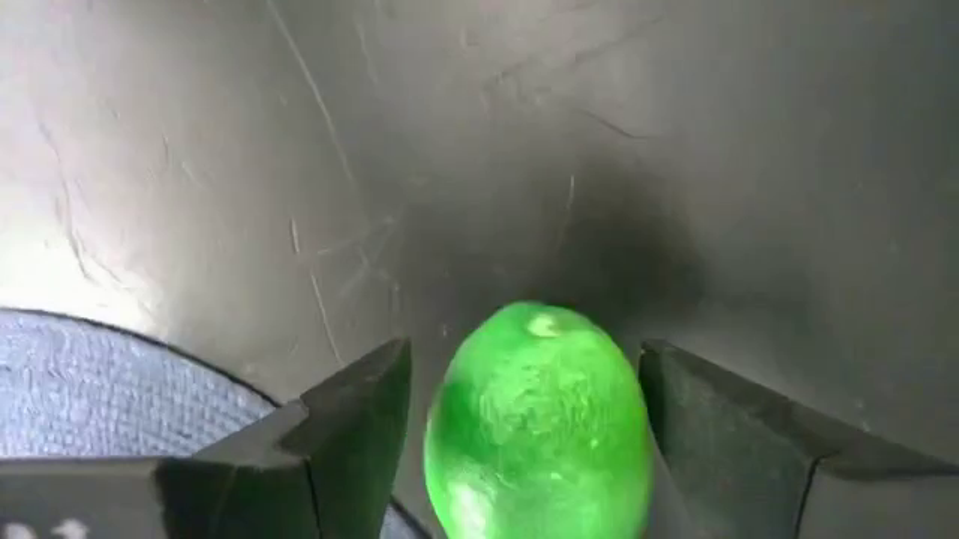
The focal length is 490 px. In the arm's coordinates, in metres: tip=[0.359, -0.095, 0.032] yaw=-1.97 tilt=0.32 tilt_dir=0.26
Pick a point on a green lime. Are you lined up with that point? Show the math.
Green lime: at (541, 419)
Going straight down, the gripper lands at: (528, 358)
Offset right in the image: about 0.004 m
Offset up in the image: about -0.008 m
Image right, in the arm's axes = (cos(yaw), sin(yaw)) = (cos(-1.97), sin(-1.97)) = (-0.389, -0.921)
Image up, in the arm's axes = (-sin(yaw), cos(yaw)) = (0.921, -0.389)
Move = offset right * image right + offset up * image up = 0.004 * (-0.389, -0.921) + (-0.008) * (0.921, -0.389) = (-0.009, -0.001) m
Target = tip + move = (0.359, -0.095) + (-0.009, -0.001) = (0.350, -0.096) m
Distance to move = sqrt((-0.009)^2 + (-0.001)^2) = 0.009 m
Lined up (within 0.02 m)? 0.009 < 0.02, so yes
